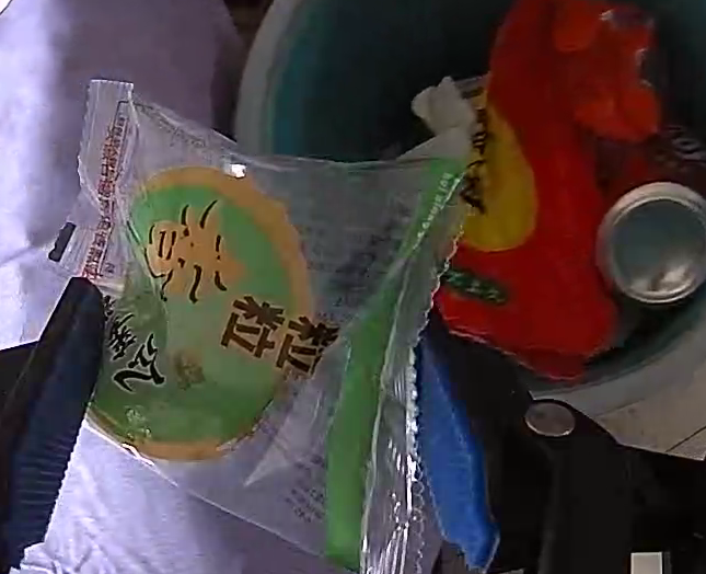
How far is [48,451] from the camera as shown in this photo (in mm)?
84

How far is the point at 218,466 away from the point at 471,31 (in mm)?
290

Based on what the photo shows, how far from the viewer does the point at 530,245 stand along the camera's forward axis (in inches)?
11.20

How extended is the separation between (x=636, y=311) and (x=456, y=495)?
0.217 meters

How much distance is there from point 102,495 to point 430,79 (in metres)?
0.261

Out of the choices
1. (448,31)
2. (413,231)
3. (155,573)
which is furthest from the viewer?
(448,31)

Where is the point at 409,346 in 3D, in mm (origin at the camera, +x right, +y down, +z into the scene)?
(9, 9, 105)

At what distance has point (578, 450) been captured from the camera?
78 millimetres

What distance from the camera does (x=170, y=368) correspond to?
0.348ft

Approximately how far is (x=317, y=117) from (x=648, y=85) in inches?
6.11

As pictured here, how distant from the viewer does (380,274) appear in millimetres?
105

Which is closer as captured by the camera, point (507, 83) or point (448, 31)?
point (507, 83)

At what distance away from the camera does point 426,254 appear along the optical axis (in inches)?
4.18

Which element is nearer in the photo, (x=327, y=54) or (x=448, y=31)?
(x=327, y=54)

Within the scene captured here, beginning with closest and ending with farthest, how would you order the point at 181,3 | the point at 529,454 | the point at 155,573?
the point at 529,454, the point at 155,573, the point at 181,3

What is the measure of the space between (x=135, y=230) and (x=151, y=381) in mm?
26

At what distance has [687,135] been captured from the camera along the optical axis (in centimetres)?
29.6

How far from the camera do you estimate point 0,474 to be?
7.0 centimetres

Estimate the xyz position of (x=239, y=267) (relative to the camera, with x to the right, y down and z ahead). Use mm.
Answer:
(-18, -3, 104)

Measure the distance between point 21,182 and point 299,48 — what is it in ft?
0.436

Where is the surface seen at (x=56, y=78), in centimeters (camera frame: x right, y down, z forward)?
(-11.1, -7.6, 22.5)

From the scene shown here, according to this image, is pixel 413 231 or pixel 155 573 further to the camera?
pixel 155 573

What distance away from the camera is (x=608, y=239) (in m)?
0.261
